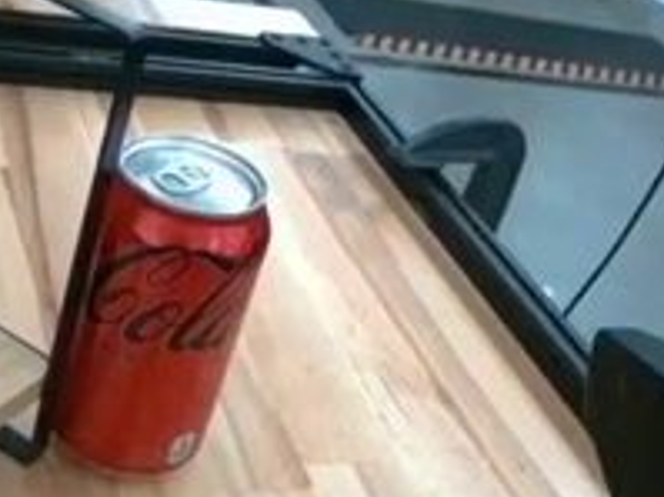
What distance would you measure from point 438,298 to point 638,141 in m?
2.739

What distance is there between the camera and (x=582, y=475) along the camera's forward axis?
507 mm

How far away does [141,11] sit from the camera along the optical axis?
793mm

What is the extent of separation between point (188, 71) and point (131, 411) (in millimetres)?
368

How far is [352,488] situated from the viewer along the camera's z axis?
45.2cm

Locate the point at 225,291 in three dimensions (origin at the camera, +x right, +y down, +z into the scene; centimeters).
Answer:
(-3.8, 1.5, 37.4)

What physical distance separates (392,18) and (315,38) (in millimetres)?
2711

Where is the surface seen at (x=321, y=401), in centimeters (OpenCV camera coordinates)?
(-0.6, 6.8, 49.3)

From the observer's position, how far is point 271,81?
0.742m

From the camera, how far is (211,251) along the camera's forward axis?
0.362 metres

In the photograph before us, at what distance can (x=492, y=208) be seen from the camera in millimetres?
736

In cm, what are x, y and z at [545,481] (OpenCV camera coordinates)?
(9.1, 10.1, 49.6)

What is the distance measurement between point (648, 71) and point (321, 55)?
3162 mm

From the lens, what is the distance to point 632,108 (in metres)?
3.429

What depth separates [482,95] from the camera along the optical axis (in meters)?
3.142

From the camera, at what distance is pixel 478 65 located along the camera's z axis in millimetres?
3338
